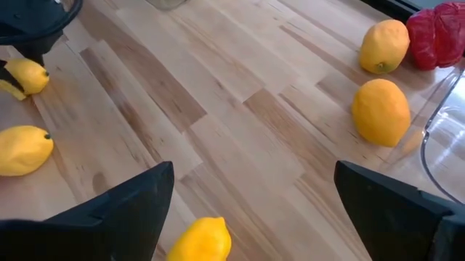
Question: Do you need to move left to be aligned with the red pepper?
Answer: No.

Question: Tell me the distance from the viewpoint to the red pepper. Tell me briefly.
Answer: 28.3 centimeters from the camera.

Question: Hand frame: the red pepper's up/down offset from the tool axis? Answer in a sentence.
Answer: Shift 7.6 centimeters up to line up.

